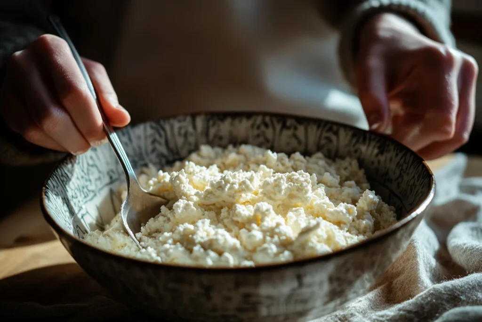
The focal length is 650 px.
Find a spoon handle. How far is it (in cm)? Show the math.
Position in the image: (99, 105)
Edges: (53, 14), (135, 181)
Apparent size = √((135 - 53)² + (181 - 14)²) = 186 px
Real size ≈ 11.7 cm
Distance from the camera = focal length · real size / apparent size = 650 · 11.7 / 186 = 40.9 cm
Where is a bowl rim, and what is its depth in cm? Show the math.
Position in the image: (260, 267)
Edges: (48, 224), (433, 192)
Apparent size = √((433 - 48)² + (224 - 192)²) = 386 px
Real size ≈ 19.3 cm
Distance from the camera = focal length · real size / apparent size = 650 · 19.3 / 386 = 32.5 cm
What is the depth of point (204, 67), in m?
0.584
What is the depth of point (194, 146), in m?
0.471
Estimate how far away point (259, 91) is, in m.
0.591
